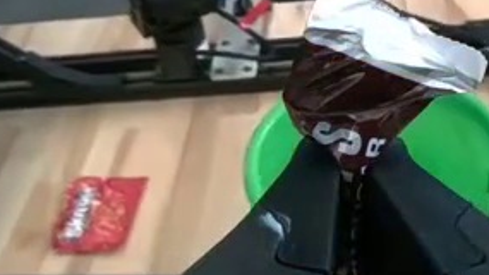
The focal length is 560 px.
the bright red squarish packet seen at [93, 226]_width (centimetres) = 6.9
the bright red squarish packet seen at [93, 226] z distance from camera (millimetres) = 485
